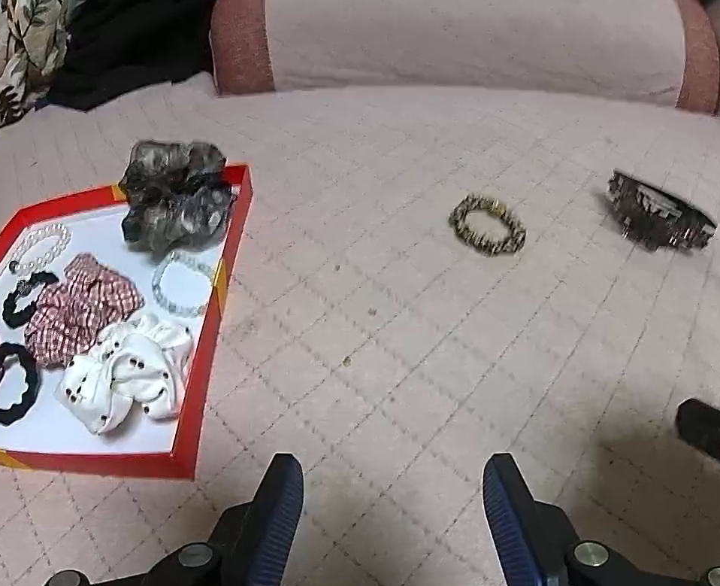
If I'm looking through this camera, how far away is point (x=87, y=236) (centimetres)? Number only. 36.8
If I'm looking through this camera, how far away is point (x=152, y=192) (centimetres)? Number only. 33.1
If I'm looking through this camera, how far away is point (x=202, y=262) (centimetres)? Number only. 32.7
If I'm looking through this camera, how far away is point (x=238, y=408) (centimetres)? Number only. 24.5
